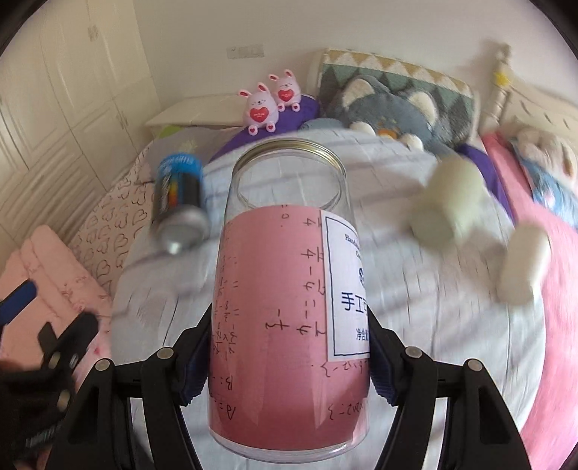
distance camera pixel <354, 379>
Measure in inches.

Depth: 2.6 inches.

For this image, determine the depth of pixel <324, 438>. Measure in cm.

Roughly 5.3 centimeters from the viewpoint.

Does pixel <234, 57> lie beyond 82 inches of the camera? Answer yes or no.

no

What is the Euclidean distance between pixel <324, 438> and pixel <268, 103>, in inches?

I'd say 30.4 inches.

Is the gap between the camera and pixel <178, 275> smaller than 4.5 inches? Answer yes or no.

no

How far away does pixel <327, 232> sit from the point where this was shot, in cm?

It's roughly 8.7 centimeters from the lens.

